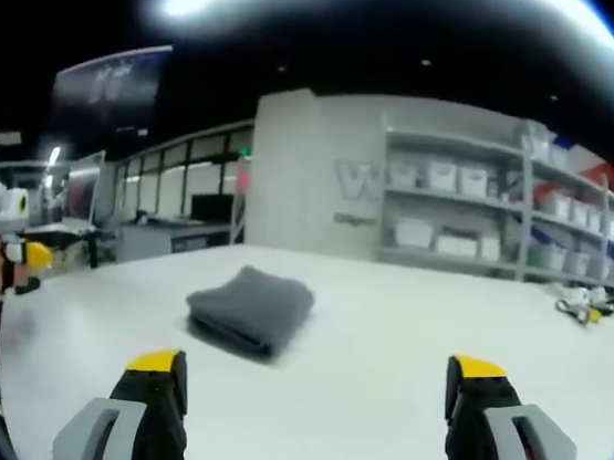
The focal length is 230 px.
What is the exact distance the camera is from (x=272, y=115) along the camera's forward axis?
111.18 inches

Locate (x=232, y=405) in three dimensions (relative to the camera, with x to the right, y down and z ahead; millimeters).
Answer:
(-76, 174, 178)

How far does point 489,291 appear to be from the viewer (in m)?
0.64

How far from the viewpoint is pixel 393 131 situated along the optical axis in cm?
191.3

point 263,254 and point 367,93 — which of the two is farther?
point 367,93

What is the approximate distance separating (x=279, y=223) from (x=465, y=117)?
2743 mm

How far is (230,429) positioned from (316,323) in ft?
0.88

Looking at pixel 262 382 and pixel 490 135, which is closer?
pixel 262 382

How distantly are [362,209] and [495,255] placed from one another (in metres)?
1.60

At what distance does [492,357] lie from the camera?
24.7 centimetres

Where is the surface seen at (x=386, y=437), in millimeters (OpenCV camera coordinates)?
(74, 188, 142)

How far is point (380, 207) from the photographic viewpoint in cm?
202.4

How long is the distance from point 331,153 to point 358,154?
336 mm

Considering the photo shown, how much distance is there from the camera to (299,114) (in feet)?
9.05

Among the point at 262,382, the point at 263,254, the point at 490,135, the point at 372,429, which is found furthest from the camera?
the point at 490,135

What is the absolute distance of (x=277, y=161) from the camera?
2.85 metres

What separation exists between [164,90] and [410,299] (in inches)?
163.46

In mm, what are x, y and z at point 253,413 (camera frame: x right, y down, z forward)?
(-53, 176, 172)

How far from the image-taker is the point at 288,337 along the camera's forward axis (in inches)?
11.25

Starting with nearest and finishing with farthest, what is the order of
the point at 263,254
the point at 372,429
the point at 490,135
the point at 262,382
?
the point at 372,429 < the point at 262,382 < the point at 263,254 < the point at 490,135

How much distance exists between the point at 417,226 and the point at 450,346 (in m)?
2.02

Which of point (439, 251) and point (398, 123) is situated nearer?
point (439, 251)

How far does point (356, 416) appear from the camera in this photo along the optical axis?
0.573 feet
